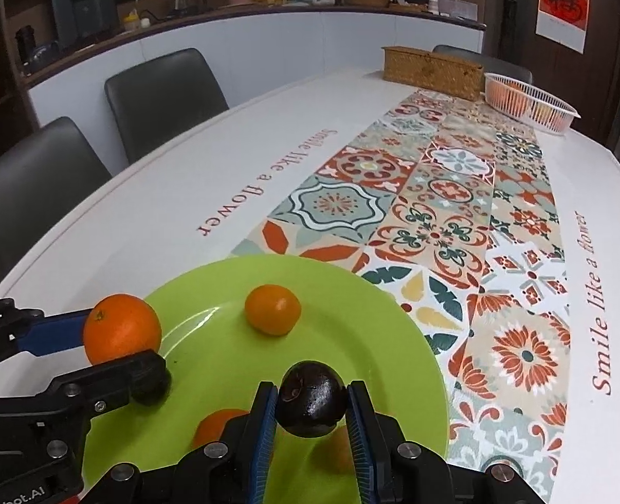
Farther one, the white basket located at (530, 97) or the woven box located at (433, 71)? Looks like the woven box.
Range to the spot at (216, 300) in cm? The camera is 21.2 cm from the spot at (216, 300).
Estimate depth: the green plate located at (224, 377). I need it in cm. 17.8 cm, roughly.
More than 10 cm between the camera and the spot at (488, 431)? Yes.
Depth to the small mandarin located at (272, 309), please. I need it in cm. 18.5 cm or so.
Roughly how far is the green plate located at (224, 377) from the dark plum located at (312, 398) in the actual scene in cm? roughly 9.8 cm
